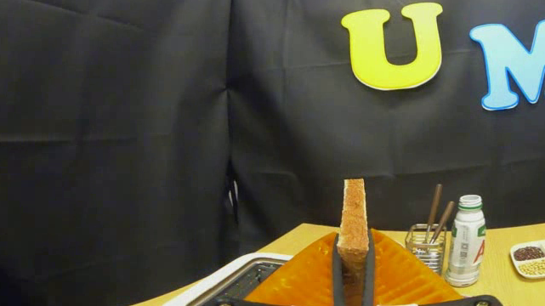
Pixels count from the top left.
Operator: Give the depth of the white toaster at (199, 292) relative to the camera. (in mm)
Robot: 231
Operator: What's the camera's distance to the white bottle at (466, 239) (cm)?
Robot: 35.1
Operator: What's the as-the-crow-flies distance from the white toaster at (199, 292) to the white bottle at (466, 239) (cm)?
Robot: 39.6
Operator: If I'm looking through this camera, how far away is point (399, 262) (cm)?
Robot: 10.1
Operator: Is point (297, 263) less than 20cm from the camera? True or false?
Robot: True
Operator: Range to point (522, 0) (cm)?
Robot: 46.2
